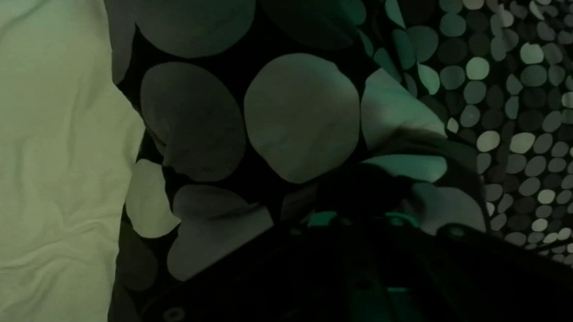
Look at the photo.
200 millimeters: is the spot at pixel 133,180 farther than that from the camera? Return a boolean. True
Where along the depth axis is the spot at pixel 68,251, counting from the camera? Approximately 428 millimeters
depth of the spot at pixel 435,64 Approximately 425 millimeters
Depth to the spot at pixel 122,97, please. Approximately 377 millimeters
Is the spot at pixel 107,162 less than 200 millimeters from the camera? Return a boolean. False
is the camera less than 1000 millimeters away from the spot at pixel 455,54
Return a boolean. True
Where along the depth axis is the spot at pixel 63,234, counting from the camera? Approximately 417 millimeters
